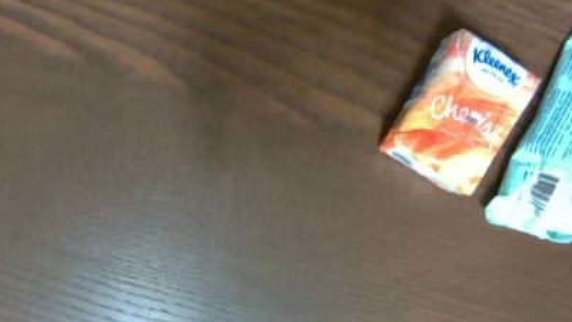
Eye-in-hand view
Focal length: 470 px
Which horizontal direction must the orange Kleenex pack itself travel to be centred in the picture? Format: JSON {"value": "left"}
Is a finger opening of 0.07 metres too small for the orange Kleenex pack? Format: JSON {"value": false}
